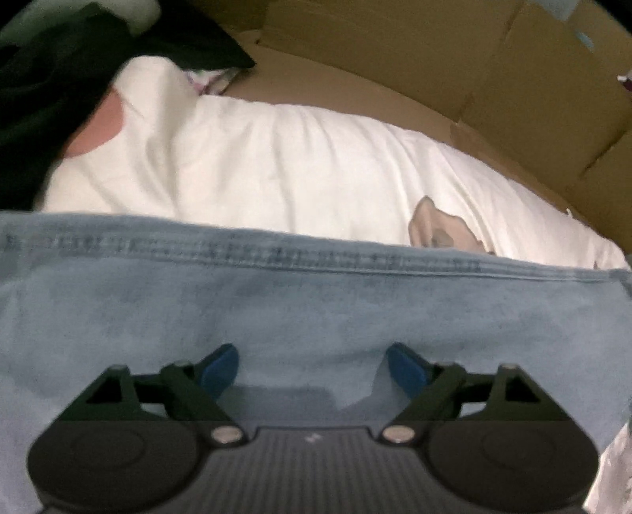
[request] Distance of the spot at (x=430, y=60) from the lens? Give it in m.
[reply] 0.30 m
[request] Say the depth of the spot at (x=122, y=210). Give it in m.
[reply] 0.16 m
[request] Tell me how much more distant the spot at (x=268, y=373) is than the spot at (x=177, y=411). Give it in m.
[reply] 0.06 m
